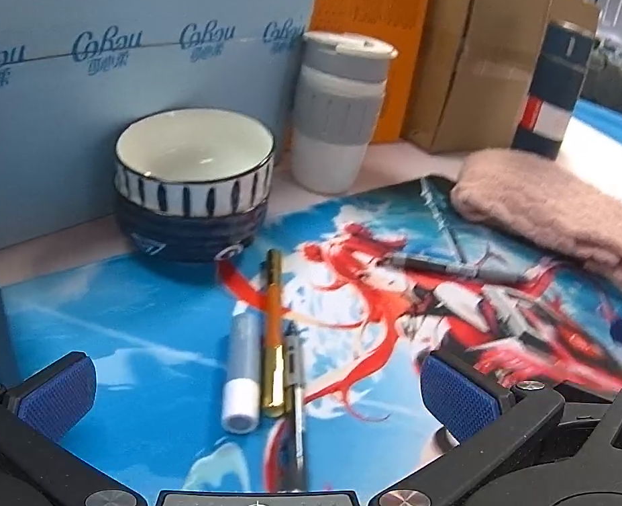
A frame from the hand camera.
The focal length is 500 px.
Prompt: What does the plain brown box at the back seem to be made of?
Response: Cardboard

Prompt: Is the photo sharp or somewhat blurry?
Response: Somewhat blurry

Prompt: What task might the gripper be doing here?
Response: Possibly picking up pens

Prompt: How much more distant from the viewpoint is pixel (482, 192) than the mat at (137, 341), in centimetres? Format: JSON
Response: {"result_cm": 20.5}

